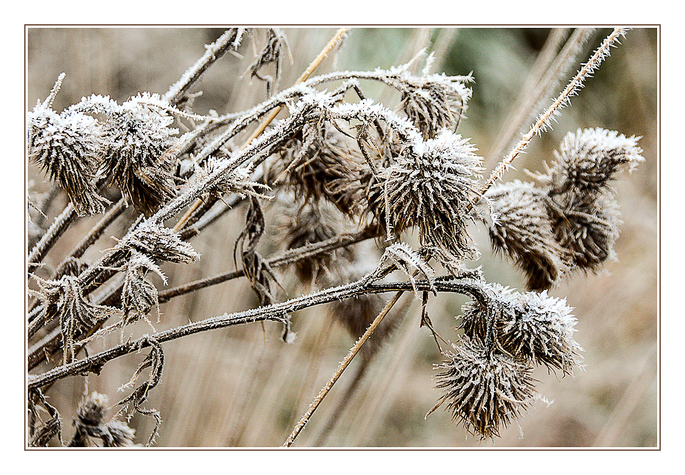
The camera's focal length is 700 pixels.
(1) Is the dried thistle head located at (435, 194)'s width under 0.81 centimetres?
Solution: No
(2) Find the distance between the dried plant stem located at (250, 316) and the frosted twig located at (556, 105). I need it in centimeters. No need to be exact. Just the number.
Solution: 9
